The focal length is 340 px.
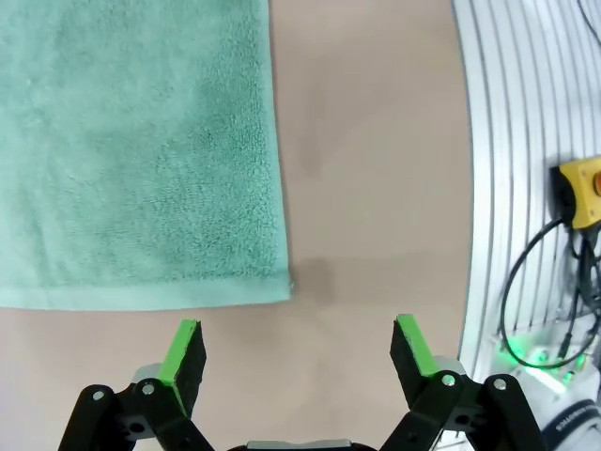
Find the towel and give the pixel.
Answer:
(142, 151)

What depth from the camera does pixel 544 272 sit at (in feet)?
1.215

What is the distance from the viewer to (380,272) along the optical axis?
0.214 meters

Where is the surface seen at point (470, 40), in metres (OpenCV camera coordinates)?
(0.199, -0.220, 0.317)

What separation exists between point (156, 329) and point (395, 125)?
0.674ft

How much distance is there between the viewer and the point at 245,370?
0.220m

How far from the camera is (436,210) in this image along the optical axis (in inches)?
8.24

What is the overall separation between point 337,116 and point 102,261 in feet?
0.586

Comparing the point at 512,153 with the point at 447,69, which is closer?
the point at 447,69

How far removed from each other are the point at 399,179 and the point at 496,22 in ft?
1.012

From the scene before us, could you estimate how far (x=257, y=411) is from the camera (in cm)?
22.7

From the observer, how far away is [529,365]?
0.358 metres

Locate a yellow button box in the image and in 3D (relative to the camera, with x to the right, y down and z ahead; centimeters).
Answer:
[584,193], at (33.1, -4.4, 29.5)

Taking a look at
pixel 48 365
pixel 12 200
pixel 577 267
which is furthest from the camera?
pixel 577 267

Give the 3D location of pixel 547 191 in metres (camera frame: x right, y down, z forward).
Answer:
(0.315, -0.051, 0.352)

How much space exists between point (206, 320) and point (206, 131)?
0.394 feet

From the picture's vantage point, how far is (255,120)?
7.64 inches

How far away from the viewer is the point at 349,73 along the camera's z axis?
0.632 ft

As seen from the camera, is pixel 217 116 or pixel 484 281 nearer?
pixel 217 116

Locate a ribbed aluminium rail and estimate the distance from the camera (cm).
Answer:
(516,188), 34.9 cm
